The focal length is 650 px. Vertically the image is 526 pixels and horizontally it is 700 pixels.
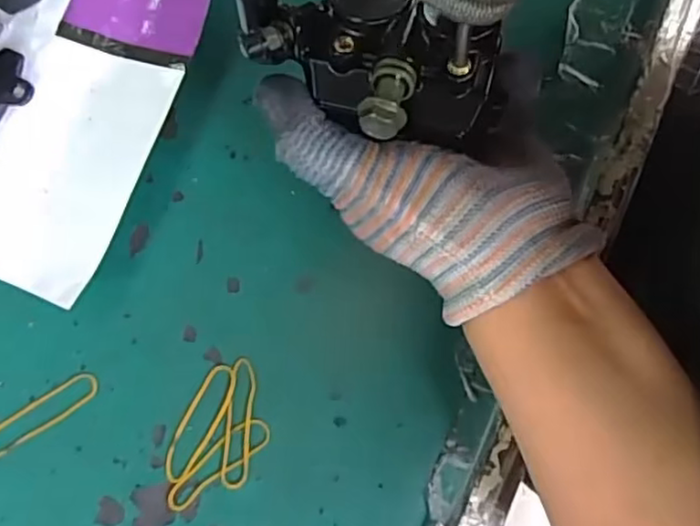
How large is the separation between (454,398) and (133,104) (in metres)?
0.218

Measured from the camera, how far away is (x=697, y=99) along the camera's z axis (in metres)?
0.405

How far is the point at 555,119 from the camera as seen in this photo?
341 mm

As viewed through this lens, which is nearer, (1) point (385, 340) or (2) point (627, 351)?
(2) point (627, 351)

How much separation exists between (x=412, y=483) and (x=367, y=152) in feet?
0.572

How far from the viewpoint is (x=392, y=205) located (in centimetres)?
21.9

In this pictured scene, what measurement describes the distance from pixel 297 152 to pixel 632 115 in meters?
0.204

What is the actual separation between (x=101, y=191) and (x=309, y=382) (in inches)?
5.51

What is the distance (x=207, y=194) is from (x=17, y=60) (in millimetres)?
120

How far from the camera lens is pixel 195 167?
339mm

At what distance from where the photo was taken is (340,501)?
31.9 cm

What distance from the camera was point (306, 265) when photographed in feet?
1.100

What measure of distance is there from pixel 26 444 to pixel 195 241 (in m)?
0.125

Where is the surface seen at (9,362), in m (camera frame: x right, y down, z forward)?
(-0.167, 0.048, 0.329)

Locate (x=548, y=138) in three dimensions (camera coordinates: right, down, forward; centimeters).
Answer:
(10.6, -6.6, 34.1)

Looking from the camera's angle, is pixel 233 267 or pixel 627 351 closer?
pixel 627 351

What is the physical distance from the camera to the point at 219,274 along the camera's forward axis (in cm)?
33.3

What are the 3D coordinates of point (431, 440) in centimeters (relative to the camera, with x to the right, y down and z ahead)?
(3.9, 8.5, 32.3)

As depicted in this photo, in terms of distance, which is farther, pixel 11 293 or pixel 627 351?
pixel 11 293

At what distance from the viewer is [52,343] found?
1.080 ft

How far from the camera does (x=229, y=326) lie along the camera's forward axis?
1.083 feet
